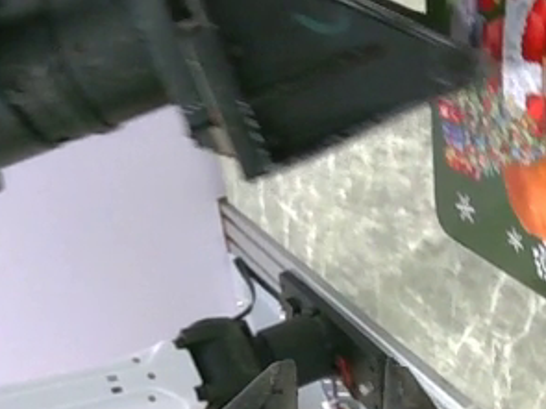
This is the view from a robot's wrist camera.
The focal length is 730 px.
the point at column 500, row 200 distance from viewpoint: 27.1 centimeters
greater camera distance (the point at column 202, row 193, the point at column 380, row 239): The point at column 202, row 193
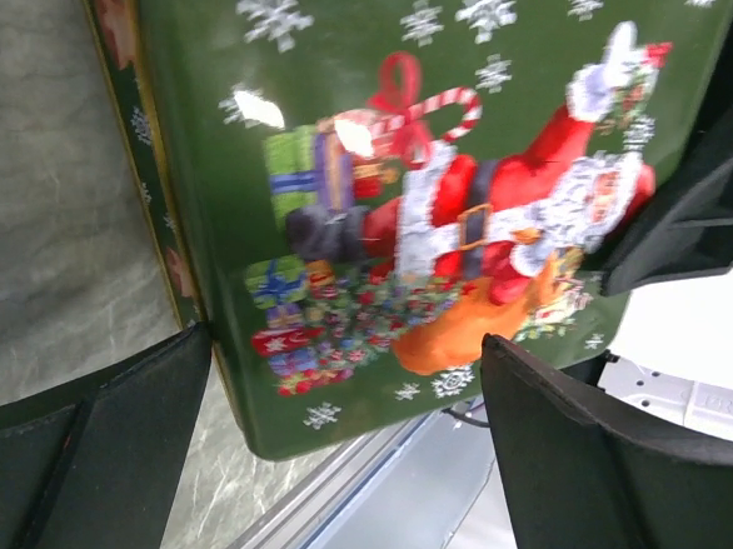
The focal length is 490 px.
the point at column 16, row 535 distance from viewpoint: 6.8 centimeters
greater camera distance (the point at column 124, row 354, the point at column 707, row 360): The point at column 707, row 360
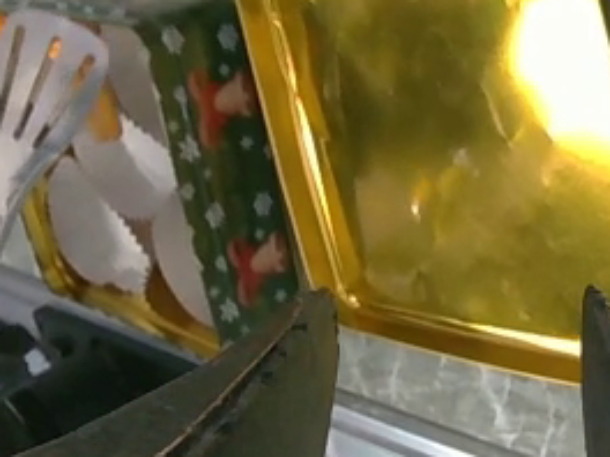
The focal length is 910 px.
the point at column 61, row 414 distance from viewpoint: 62.1 centimeters
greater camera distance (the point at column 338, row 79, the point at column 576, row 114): The point at column 338, row 79
